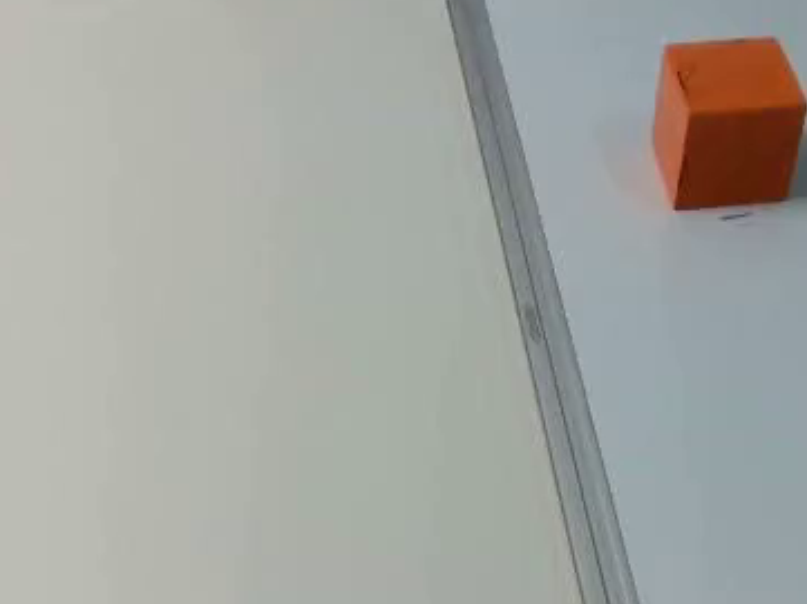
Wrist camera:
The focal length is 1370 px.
To grasp the orange cube at (729, 124), the gripper must open about 2.6 in.
